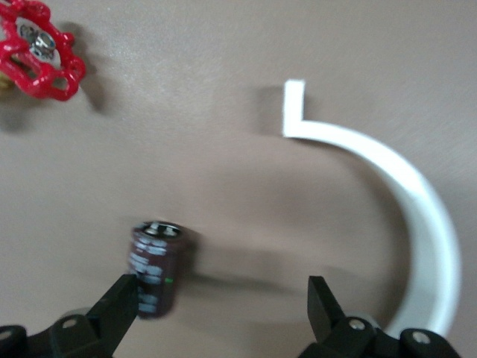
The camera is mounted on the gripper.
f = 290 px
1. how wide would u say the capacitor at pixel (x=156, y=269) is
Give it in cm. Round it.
3
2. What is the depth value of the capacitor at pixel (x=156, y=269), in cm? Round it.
14
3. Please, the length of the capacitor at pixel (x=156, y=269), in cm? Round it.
5
